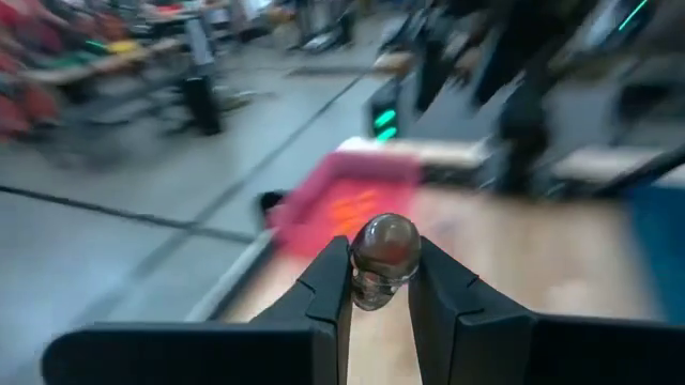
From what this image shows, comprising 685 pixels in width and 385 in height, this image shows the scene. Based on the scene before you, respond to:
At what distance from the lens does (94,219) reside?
246.1 cm

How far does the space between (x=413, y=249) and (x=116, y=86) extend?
4018 millimetres

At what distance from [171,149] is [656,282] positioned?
12.035 ft

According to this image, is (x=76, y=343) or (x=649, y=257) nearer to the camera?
(x=76, y=343)

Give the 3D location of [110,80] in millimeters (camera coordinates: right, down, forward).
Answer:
(-2206, -1081, 3236)

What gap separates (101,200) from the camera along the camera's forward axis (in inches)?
104.96

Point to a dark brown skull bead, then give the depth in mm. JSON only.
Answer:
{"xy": [382, 257], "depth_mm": 81}

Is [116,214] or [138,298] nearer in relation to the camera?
[138,298]

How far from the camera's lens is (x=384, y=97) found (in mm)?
2217

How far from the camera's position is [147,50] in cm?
332.2

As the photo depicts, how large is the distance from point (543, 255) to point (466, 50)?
1.119 feet

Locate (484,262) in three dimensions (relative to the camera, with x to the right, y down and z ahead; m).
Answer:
(0.203, 0.098, 0.502)

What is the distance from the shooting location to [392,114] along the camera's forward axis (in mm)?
2200

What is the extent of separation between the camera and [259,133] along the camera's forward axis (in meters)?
3.430

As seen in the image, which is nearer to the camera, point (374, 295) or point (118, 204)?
point (374, 295)

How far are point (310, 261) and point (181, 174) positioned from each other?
2.691 m

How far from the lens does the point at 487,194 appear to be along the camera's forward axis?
64.1 centimetres

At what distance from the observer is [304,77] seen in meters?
4.998
